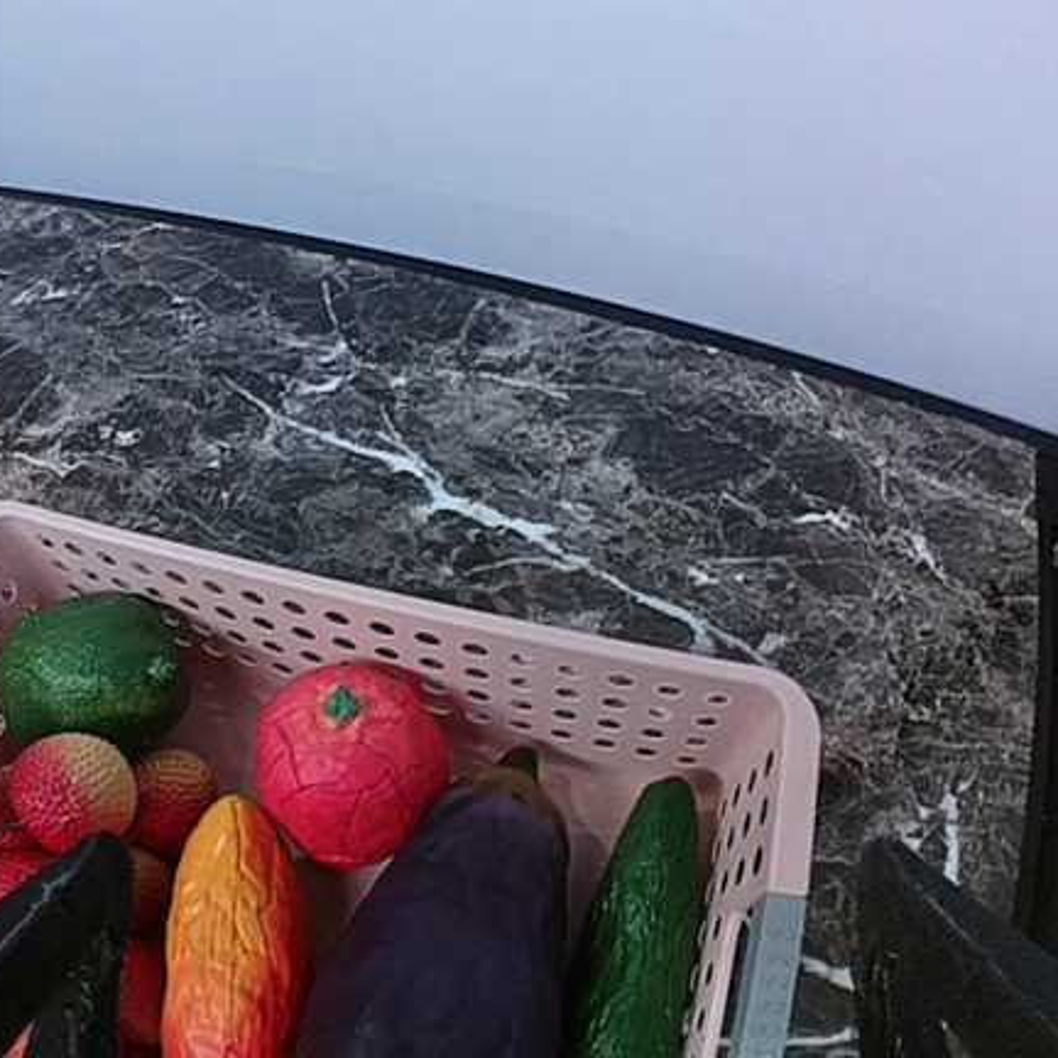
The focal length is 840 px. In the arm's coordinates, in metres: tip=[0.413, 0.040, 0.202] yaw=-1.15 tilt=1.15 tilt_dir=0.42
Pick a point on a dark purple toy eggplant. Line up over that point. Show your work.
Dark purple toy eggplant: at (444, 971)
Spot straight below the gripper: (498, 988)
Offset right in the image: about -0.014 m
Offset up in the image: about 0.005 m
Image right, in the arm's axes = (cos(yaw), sin(yaw)) = (cos(-1.15), sin(-1.15)) = (0.408, -0.913)
Image up, in the arm's axes = (-sin(yaw), cos(yaw)) = (0.913, 0.408)
Move = offset right * image right + offset up * image up = -0.014 * (0.408, -0.913) + 0.005 * (0.913, 0.408) = (-0.001, 0.015) m
Target = tip + move = (0.413, 0.040) + (-0.001, 0.015) = (0.412, 0.055) m
Length of the move = sqrt((-0.001)^2 + 0.015^2) = 0.015 m
Lined up already (within 0.02 m)? 0.015 < 0.02, so yes
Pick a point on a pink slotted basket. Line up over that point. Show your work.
Pink slotted basket: at (618, 716)
Spot straight below the gripper: (498, 988)
Offset right in the image: about 0.038 m
Offset up in the image: about 0.085 m
Image right, in the arm's axes = (cos(yaw), sin(yaw)) = (cos(-1.15), sin(-1.15)) = (0.408, -0.913)
Image up, in the arm's axes = (-sin(yaw), cos(yaw)) = (0.913, 0.408)
Move = offset right * image right + offset up * image up = 0.038 * (0.408, -0.913) + 0.085 * (0.913, 0.408) = (0.093, 0.000) m
Target = tip + move = (0.413, 0.040) + (0.093, 0.000) = (0.506, 0.040) m
Length of the move = sqrt(0.093^2 + 0.000^2) = 0.093 m
Lined up already (within 0.02 m)? 0.093 >= 0.02, so no
